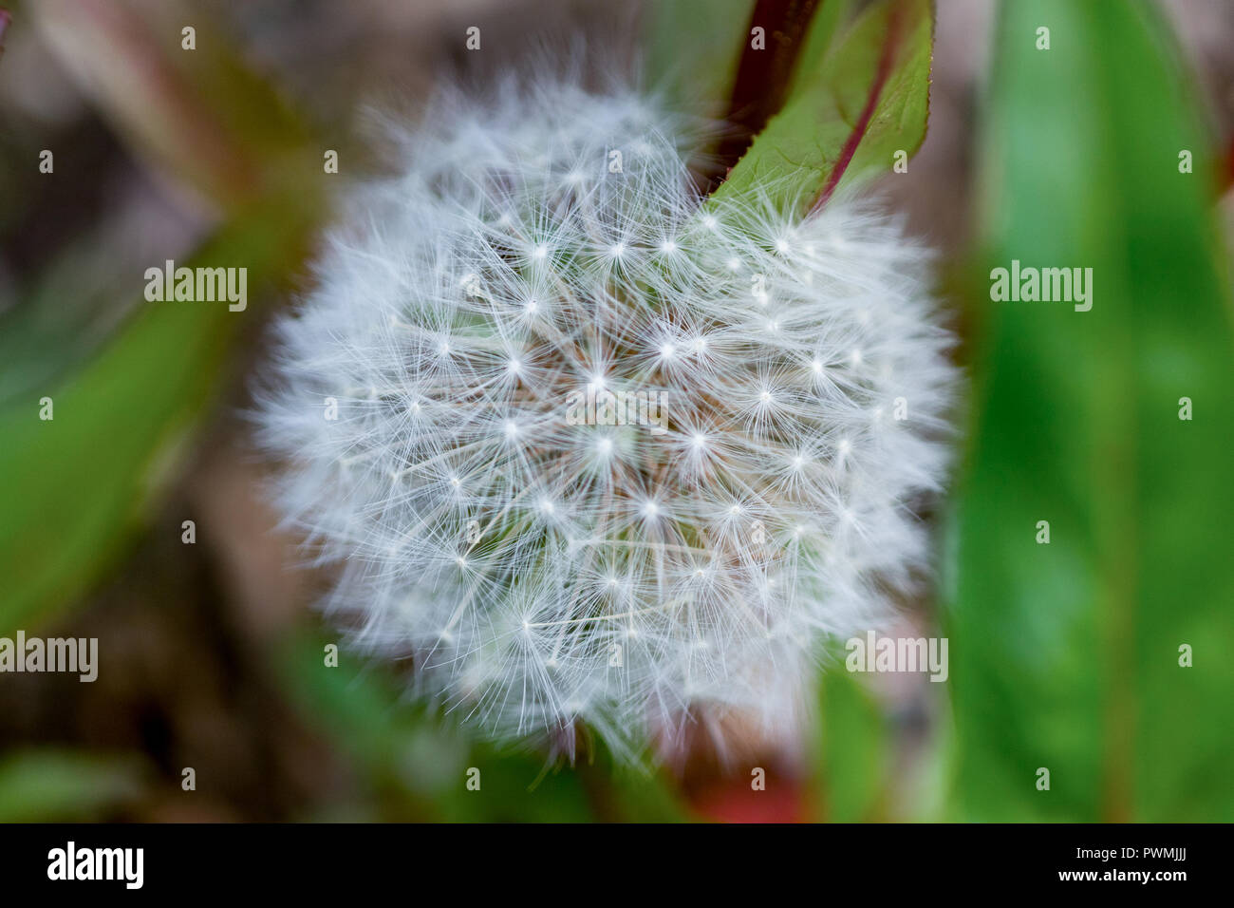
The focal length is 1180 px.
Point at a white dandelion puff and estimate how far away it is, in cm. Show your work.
Location: (657, 431)
Endpoints: (296, 312), (924, 540)
Size in pixels = √((924 - 296)² + (540 - 312)²) = 668 px
Actual size ≈ 4.2 cm
Depth = focal length · actual size / size in pixels = 1180 · 4.2 / 668 = 7.4 cm
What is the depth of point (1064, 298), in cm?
7.4
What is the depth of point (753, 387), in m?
0.073
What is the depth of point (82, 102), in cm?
9.1
